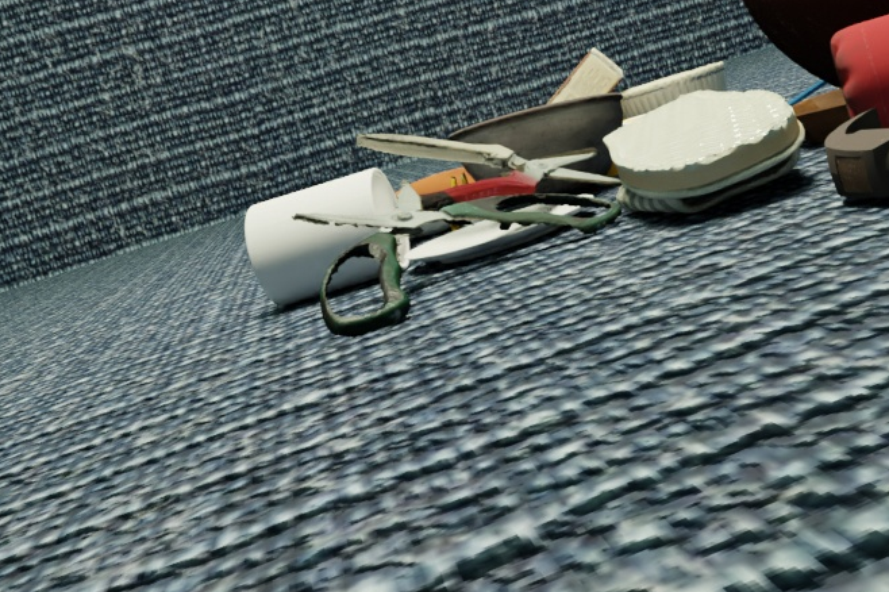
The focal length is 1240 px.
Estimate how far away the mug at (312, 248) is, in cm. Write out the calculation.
Edges: (247, 253), (396, 208)
Actual span parallel to the image plane ≈ 11.1 cm
Apparent span = sqrt((396 - 247)^2 + (253 - 208)^2) = 156 px
Distance = focal length * actual span / apparent span = 1240 * 11.1 / 156 = 88.2 cm
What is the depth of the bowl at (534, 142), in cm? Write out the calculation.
Edges: (445, 138), (621, 106)
Actual span parallel to the image plane ≈ 14.4 cm
Apparent span = sqrt((621 - 445)^2 + (138 - 106)^2) = 179 px
Distance = focal length * actual span / apparent span = 1240 * 14.4 / 179 = 99.8 cm
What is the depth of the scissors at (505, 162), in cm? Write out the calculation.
Edges: (356, 139), (591, 158)
Actual span parallel to the image plane ≈ 16.7 cm
Apparent span = sqrt((591 - 356)^2 + (158 - 139)^2) = 236 px
Distance = focal length * actual span / apparent span = 1240 * 16.7 / 236 = 87.7 cm
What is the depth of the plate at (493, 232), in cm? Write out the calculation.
Edges: (406, 262), (583, 208)
Actual span parallel to the image plane ≈ 12.7 cm
Apparent span = sqrt((583 - 406)^2 + (262 - 208)^2) = 185 px
Distance = focal length * actual span / apparent span = 1240 * 12.7 / 185 = 85.1 cm
